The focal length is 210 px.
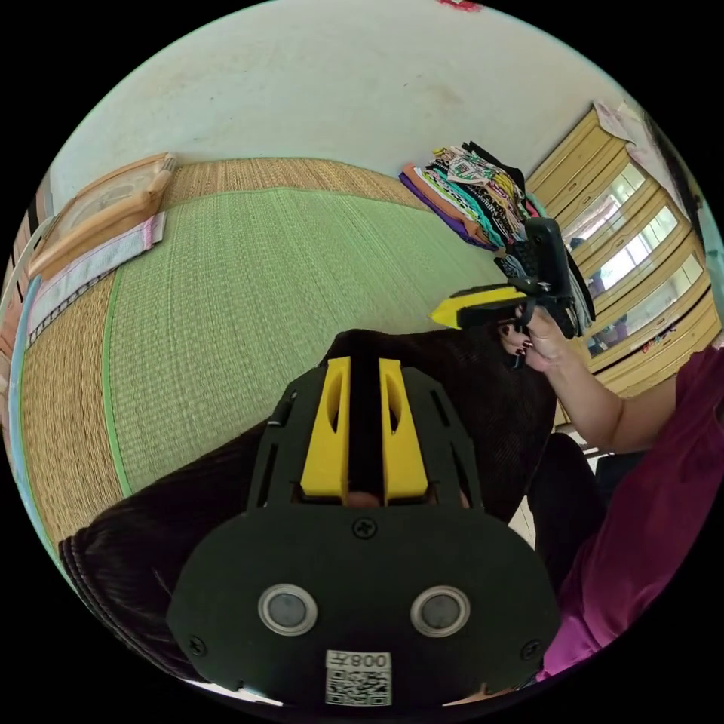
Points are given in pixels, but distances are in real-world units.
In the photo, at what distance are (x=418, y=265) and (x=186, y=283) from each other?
49.1 centimetres

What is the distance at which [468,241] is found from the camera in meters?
0.773

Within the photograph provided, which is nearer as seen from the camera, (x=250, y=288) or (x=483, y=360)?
(x=250, y=288)

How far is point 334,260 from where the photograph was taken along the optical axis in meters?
0.367

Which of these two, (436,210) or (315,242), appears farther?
(436,210)

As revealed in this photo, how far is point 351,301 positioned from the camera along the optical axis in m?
0.344

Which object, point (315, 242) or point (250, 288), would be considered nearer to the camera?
point (250, 288)

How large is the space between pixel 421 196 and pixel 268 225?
83.2cm

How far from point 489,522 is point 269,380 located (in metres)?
0.249

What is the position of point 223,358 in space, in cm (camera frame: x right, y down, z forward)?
(-17.2, -1.3, 22.5)

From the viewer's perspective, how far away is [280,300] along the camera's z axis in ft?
0.949

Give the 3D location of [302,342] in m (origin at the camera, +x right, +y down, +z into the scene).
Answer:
(-0.085, -0.037, 0.278)

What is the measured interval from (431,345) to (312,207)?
431 mm

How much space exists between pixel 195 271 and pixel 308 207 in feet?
1.027

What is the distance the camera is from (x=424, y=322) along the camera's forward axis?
40.5 centimetres

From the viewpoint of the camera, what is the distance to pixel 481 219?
0.658 meters

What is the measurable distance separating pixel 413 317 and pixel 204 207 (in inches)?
20.21

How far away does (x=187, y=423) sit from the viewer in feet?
0.590

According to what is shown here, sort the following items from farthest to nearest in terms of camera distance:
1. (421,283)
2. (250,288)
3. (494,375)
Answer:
(421,283) > (494,375) > (250,288)

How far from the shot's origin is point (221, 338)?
0.760 ft

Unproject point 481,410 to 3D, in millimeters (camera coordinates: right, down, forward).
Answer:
(188, 67, 309)

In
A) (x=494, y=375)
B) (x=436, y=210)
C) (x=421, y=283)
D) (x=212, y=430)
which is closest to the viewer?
(x=212, y=430)

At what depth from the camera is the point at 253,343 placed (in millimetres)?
248
